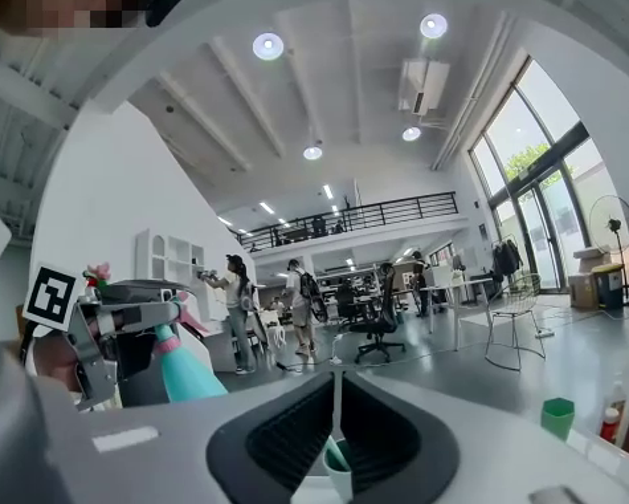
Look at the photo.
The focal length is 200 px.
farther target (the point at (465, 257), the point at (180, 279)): the point at (465, 257)
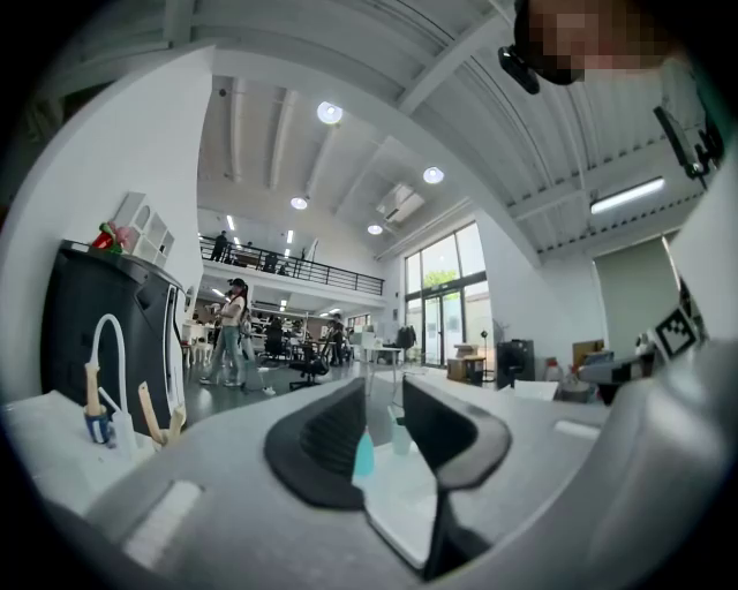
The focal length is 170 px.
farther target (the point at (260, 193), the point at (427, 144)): the point at (260, 193)
